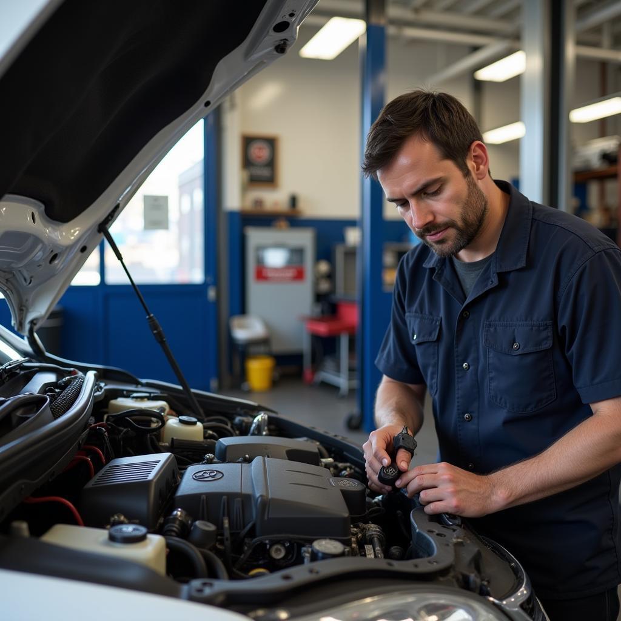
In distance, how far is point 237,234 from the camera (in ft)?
22.2

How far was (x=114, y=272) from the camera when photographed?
5383mm

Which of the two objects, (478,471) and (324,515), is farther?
(478,471)

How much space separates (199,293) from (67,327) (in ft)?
3.98

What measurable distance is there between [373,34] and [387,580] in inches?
158

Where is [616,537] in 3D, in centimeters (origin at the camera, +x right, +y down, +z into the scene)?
(64, 48, 128)

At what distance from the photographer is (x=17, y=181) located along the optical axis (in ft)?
3.95

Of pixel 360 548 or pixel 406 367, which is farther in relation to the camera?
pixel 406 367

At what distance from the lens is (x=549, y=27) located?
3.88m

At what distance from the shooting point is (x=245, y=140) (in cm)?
705

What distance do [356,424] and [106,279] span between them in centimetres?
253

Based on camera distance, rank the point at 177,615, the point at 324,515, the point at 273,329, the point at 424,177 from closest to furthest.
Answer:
the point at 177,615, the point at 324,515, the point at 424,177, the point at 273,329

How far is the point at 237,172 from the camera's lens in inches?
263

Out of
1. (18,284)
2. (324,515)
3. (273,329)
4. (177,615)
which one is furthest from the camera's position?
(273,329)

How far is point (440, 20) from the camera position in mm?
6445

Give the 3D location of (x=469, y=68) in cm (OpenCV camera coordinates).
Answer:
(194, -296, 741)

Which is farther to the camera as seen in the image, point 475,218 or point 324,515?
point 475,218

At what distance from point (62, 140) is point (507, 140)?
8180mm

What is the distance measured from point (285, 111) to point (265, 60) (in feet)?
20.1

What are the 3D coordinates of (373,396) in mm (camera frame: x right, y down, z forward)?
(455, 617, 4363)

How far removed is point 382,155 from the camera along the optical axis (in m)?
1.31

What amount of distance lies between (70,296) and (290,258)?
2539 mm

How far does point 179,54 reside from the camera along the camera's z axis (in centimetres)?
127
